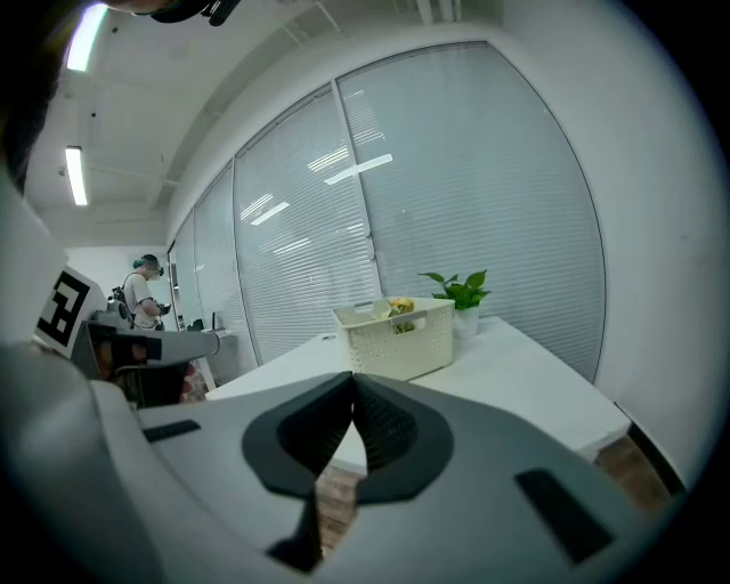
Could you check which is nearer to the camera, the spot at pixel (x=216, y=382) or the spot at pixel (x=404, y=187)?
spot at pixel (x=404, y=187)
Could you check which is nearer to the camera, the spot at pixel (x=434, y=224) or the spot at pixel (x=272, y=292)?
spot at pixel (x=434, y=224)
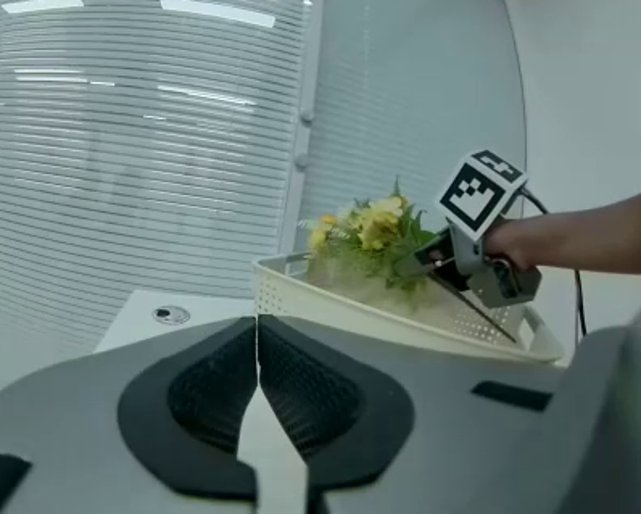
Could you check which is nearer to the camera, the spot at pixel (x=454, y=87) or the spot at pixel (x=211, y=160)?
spot at pixel (x=211, y=160)
